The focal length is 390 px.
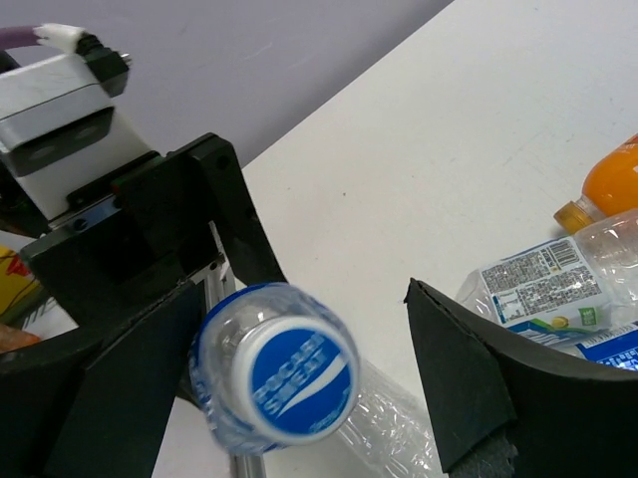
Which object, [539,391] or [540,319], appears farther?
[540,319]

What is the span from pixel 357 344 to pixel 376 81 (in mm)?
464

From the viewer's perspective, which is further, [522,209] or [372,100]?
[372,100]

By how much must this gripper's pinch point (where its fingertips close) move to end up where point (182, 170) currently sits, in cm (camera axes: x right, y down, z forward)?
(-6.5, -5.5, 5.4)

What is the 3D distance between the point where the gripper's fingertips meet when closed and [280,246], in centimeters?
42.5

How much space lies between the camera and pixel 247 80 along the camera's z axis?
701 mm

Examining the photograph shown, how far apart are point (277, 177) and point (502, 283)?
0.46m

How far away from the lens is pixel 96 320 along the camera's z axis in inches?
7.18

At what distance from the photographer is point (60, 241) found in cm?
16.5

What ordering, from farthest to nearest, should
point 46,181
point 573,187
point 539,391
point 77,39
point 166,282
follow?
point 573,187
point 166,282
point 46,181
point 77,39
point 539,391

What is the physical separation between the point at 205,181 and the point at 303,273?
32.2cm

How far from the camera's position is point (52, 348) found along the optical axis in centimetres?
8.2

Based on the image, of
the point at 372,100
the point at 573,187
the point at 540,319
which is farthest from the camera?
the point at 372,100

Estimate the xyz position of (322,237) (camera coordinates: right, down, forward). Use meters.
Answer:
(0.004, -0.010, 0.532)

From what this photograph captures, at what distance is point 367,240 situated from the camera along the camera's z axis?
1.584 feet

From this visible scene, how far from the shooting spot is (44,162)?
0.530ft

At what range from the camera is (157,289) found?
0.21 meters

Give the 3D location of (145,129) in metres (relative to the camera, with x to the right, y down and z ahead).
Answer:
(-0.319, -0.211, 0.709)

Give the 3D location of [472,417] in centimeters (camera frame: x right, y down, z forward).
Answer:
(3.4, 3.9, 8.7)

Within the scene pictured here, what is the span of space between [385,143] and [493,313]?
33.7cm

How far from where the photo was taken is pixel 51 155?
160 mm

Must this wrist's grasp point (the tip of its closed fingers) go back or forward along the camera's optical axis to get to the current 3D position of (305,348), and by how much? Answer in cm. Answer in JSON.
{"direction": "back", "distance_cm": 2.9}

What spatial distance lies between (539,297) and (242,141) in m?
0.63

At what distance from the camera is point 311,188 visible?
23.77 inches

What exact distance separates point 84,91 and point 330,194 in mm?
437

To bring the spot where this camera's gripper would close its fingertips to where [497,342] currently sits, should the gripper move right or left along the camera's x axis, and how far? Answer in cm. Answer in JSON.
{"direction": "right", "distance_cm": 4.6}

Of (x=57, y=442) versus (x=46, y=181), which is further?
(x=46, y=181)
